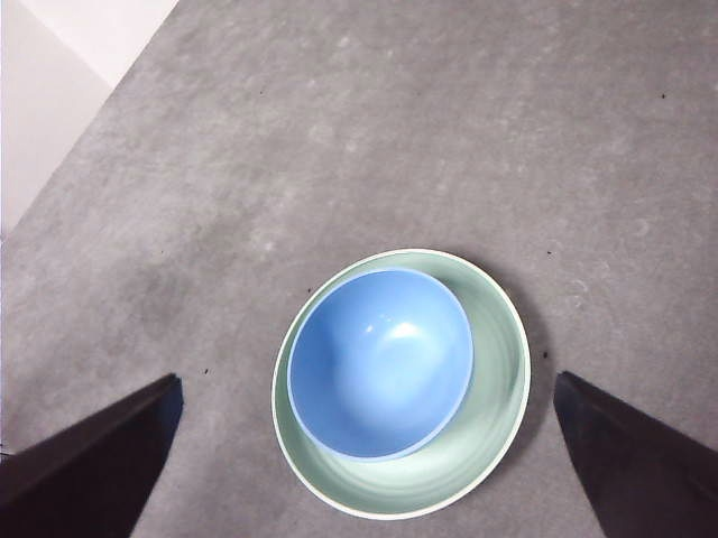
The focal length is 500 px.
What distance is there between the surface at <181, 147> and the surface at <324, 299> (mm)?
About 399 mm

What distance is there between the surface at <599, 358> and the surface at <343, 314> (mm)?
About 184 mm

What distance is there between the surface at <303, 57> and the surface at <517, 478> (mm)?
About 547 mm

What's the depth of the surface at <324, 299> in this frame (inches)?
About 15.0 in

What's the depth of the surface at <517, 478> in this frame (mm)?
About 327 mm

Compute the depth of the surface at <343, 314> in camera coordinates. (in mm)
About 395 mm

